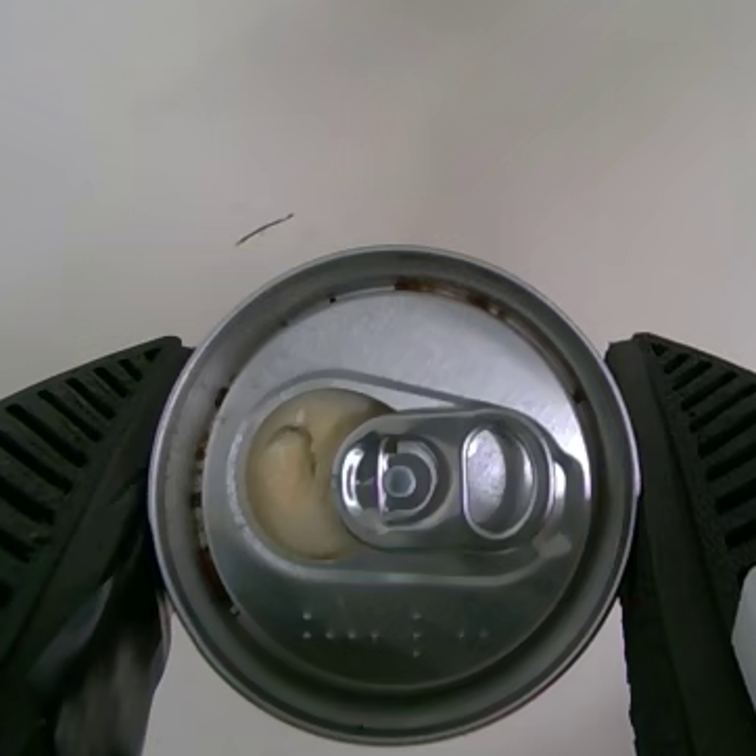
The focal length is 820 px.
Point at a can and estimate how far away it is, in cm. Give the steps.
Position in the image: (395, 477)
Opposite edges: (394, 247), (394, 742)
Apparent size = 742 - 247 = 495 px
Actual size: about 5.9 cm
Depth = focal length * actual size / apparent size = 820 * 5.9 / 495 = 9.8 cm
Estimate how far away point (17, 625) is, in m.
0.073
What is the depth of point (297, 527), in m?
0.098
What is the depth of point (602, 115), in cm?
31.3
